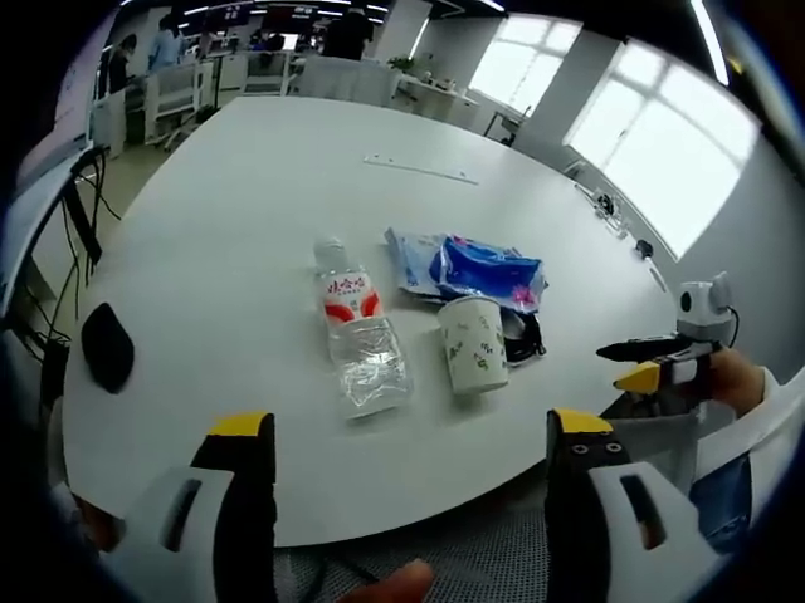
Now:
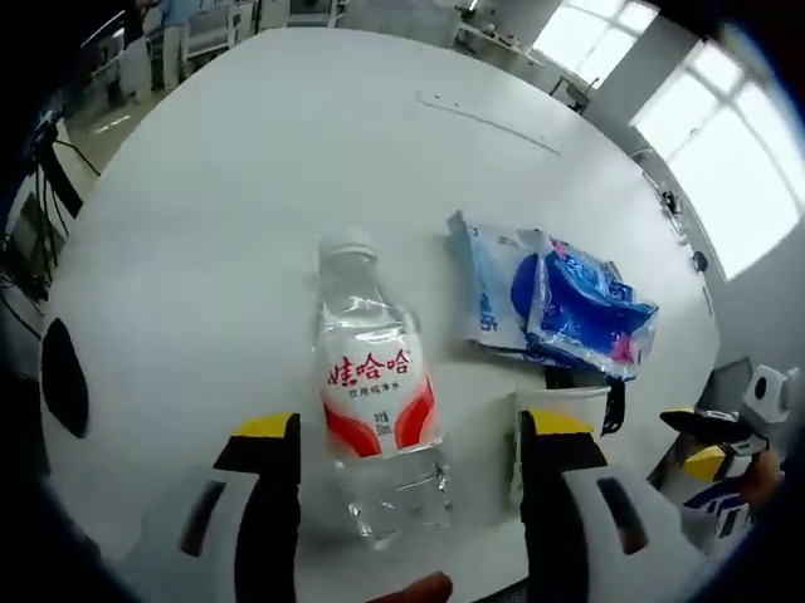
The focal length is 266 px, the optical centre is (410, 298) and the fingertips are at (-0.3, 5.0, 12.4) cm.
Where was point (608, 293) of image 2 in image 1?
[502, 260]
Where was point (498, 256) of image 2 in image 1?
[420, 251]
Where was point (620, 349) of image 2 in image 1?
[520, 295]
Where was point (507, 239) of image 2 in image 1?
[426, 241]
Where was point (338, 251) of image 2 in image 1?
[324, 246]
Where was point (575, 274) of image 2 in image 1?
[472, 252]
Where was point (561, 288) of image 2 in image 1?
[460, 260]
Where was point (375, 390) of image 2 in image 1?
[349, 292]
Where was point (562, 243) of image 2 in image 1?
[468, 240]
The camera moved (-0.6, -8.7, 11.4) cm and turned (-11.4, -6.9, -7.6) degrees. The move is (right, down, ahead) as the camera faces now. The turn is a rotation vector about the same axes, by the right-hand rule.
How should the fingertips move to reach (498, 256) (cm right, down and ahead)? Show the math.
Same point in image 1: (420, 251)
Lens distortion: small
Without the rotation = (420, 251) rotated by (11.4, 6.9, 7.6) degrees = (464, 197)
Parallax in y = 197 - 256 = -59 px
Pixels from centre = 197 - 298 = -101 px
Depth = (focal length * move down - pixels from centre * move ahead) / parallax = (266 * (-8.7) - (-101) * 11.4) / (-59) = (-2314.2 - (-1151.4)) / (-59) = -1162.8 / (-59) = 19.7 cm
Right of the camera: about 6.8 cm
Down from the camera: about -3.2 cm
From the fingertips = (right, down, depth) - fingertips = (6.8, -3.2, 19.7) - (-0.3, 5.0, 12.4) = (7.1, -8.2, 7.3) cm
Is that point where the fingertips would close? no
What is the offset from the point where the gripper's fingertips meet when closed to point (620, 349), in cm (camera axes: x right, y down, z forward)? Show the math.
Same point in image 1: (520, 295)
Lens distortion: too large to triangulate
Depth: about 17.4 cm
Right of the camera: about 18.2 cm
Down from the camera: about 4.5 cm
From the fingertips = (right, down, depth) - fingertips = (18.2, 4.5, 17.4) - (-0.3, 5.0, 12.4) = (18.5, -0.5, 5.0) cm
Is that point where the fingertips would close? no
